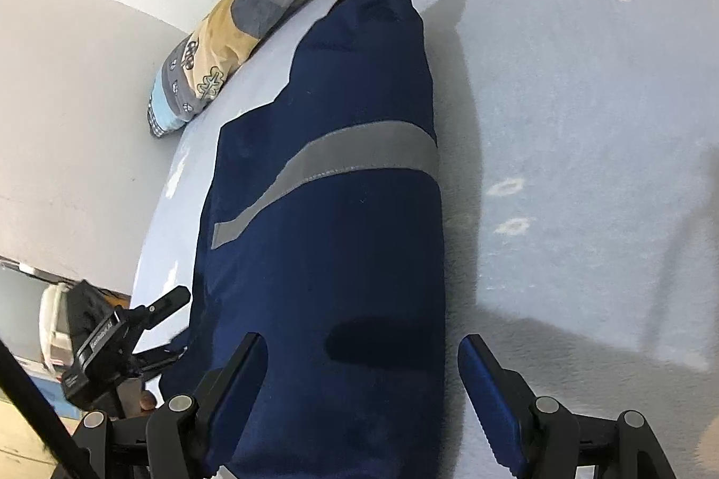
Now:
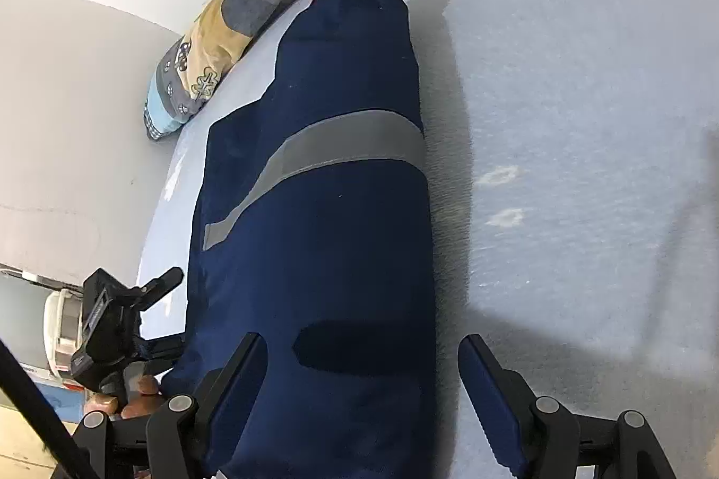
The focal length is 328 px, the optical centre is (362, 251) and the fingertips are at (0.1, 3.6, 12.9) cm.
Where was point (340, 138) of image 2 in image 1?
[359, 146]
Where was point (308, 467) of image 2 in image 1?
[318, 459]
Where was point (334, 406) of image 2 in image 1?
[342, 400]
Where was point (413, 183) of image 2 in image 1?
[428, 192]
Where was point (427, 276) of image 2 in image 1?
[438, 280]
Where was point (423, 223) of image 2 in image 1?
[435, 230]
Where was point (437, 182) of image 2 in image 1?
[448, 192]
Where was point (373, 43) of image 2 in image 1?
[391, 56]
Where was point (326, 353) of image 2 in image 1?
[334, 350]
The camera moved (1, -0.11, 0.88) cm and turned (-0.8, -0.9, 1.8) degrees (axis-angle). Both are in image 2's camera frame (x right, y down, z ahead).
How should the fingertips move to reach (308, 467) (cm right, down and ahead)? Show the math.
Match in image 1: (318, 459)
Lens distortion: too large to triangulate
Depth by eye ≈ 11.2 cm
Right of the camera ≈ -2.2 cm
Down from the camera ≈ 8.9 cm
From the fingertips = (right, down, depth) - fingertips = (-2.2, 8.9, 11.2) - (0.1, 3.6, 12.9) = (-2.3, 5.3, -1.7) cm
Is that point where the fingertips would close? no
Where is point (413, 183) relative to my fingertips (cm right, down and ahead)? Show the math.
Match in image 1: (428, 192)
Lens distortion: small
Without the rotation = (428, 192) rotated by (0.8, 0.9, -1.8) degrees = (432, 185)
Disparity in x = 432 - 413 = 19 px
Pixels from centre = 432 - 362 = 70 px
Depth = (focal length * move right - pixels from centre * move ahead) / disparity = (328 * 1 - 70 * 0.88) / 19 = (328 - 61.6) / 19 = 266.4 / 19 = 14.0 cm
Right of the camera = (x - centre x) * depth / focal length = (413 - 362) * 14.0 / 328 = 2.2 cm
Down from the camera = (y - centre y) * depth / focal length = (183 - 251) * 14.0 / 328 = -2.9 cm
From the fingertips = (right, down, depth) - fingertips = (2.2, -2.9, 14.0) - (0.1, 3.6, 12.9) = (2.1, -6.5, 1.1) cm
Is that point where the fingertips would close? no
